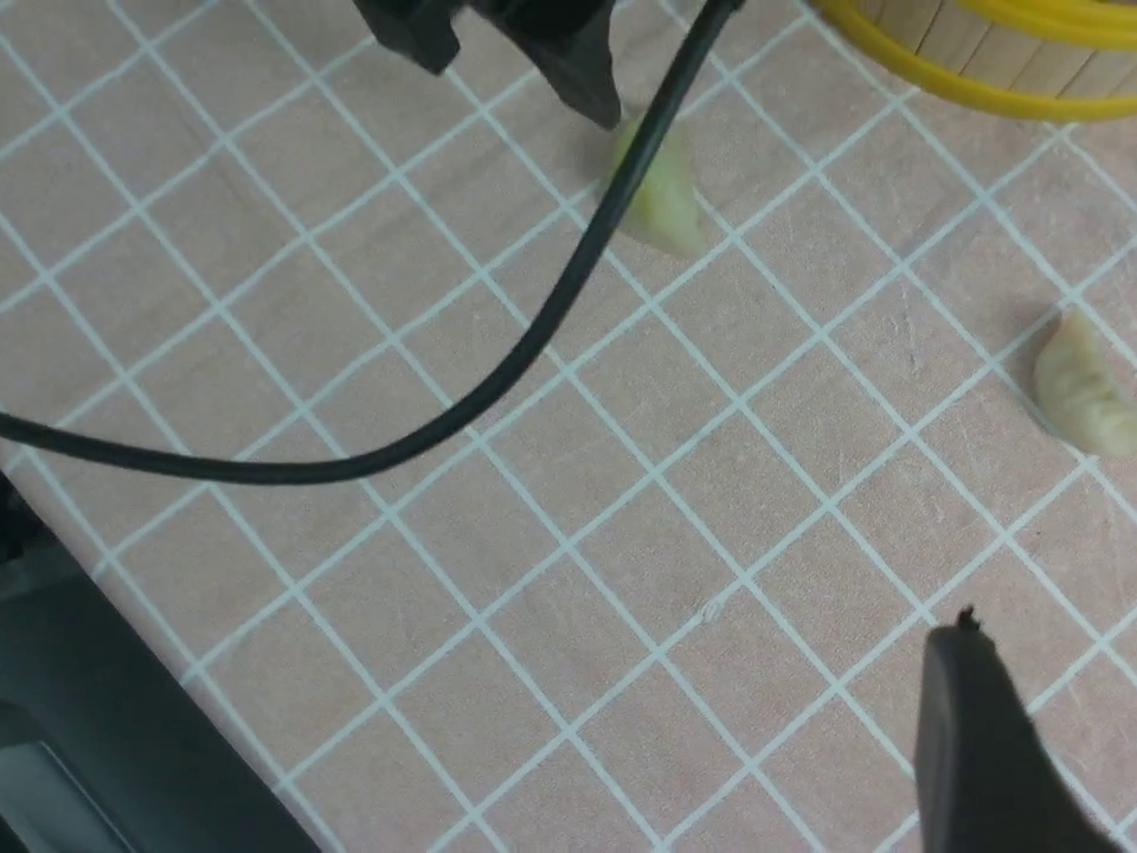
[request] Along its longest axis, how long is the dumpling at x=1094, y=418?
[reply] 0.05 metres
